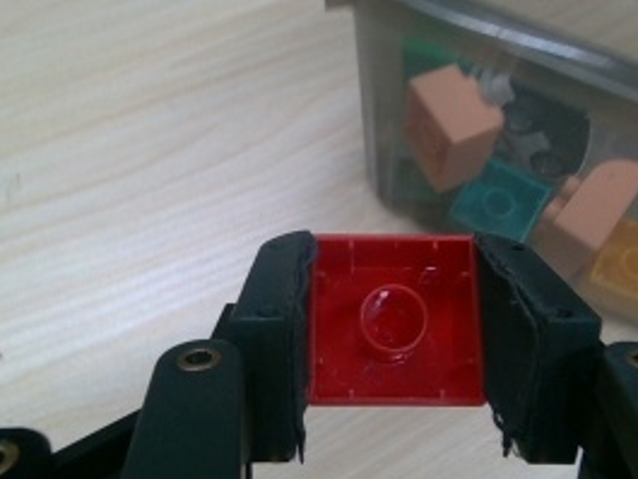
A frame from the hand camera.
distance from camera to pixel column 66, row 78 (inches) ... 11
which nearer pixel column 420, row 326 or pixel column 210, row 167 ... pixel column 420, row 326
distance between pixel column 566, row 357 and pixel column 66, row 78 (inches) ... 12
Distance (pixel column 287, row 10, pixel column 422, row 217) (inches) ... 6
